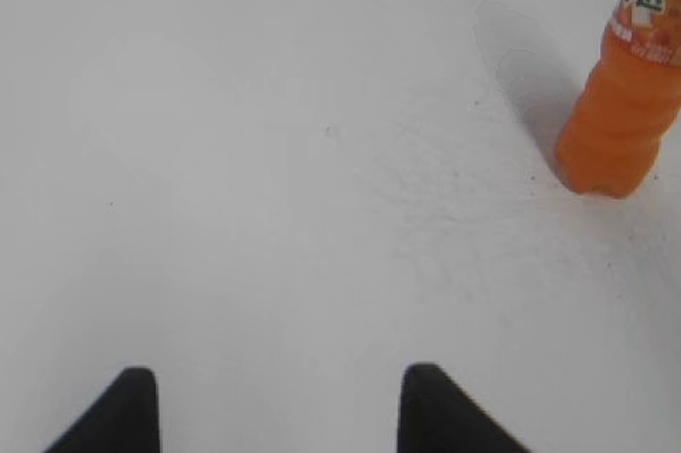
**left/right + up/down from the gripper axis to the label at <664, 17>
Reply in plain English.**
The in-plane displacement from the gripper axis to the label at <664, 17> amounts to 21 cm to the right and 4 cm up.

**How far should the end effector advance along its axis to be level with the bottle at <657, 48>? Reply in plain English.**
The forward distance from the fingertips along the gripper's pointing direction to the bottle at <657, 48> is 30 cm.

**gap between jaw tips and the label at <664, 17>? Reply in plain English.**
The label at <664, 17> sits 36 cm from the gripper's fingertips.

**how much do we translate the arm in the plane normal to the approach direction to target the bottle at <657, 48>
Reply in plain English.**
For a straight-on approach to the bottle at <657, 48>, shift the end effector 21 cm to the right and 2 cm up.

